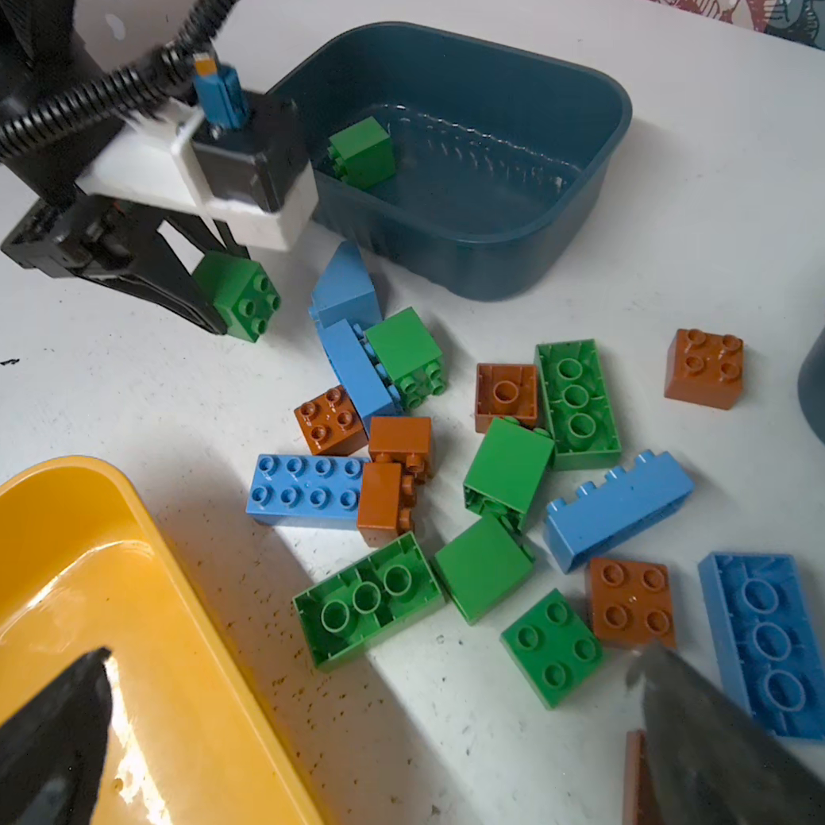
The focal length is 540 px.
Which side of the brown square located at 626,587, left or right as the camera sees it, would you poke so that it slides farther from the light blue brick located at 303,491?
left
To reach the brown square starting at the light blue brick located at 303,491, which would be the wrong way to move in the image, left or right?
left
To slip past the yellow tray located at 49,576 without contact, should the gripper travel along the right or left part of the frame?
right
